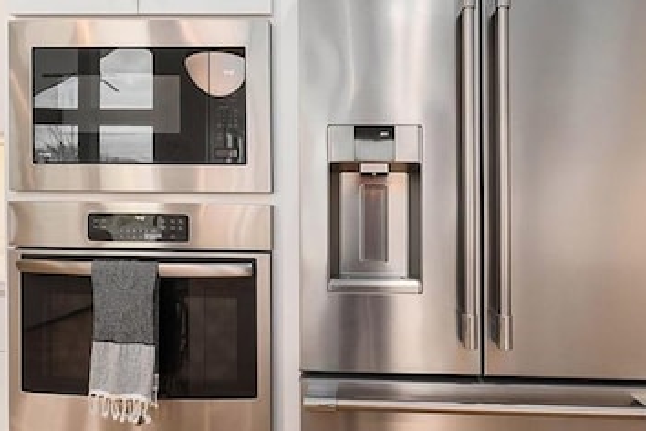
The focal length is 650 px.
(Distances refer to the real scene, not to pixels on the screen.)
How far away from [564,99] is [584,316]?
495mm

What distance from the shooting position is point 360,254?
1.59m

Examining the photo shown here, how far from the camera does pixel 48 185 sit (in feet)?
5.95

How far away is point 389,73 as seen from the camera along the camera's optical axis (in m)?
1.50

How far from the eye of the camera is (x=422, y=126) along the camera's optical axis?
1494 millimetres

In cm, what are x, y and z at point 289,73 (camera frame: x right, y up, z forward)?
(-9, 39, 178)

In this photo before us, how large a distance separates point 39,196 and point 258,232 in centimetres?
63

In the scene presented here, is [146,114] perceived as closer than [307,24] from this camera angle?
No

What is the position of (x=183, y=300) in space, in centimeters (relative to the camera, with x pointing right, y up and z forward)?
(-38, -23, 177)

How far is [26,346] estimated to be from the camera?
1832 mm

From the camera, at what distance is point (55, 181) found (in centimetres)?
181

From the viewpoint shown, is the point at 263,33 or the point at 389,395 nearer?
the point at 389,395

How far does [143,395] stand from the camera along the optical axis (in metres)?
1.72

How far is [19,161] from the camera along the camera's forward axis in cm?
182

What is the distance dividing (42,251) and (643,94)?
158 centimetres

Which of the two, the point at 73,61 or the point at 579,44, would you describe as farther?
the point at 73,61

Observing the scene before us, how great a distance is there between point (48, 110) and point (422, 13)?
1.05m

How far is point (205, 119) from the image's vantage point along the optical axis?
5.84 feet

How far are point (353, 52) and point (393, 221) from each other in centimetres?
41

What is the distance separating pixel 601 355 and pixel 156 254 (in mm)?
1152

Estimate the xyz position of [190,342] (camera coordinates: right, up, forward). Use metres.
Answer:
(-0.36, -0.34, 1.78)
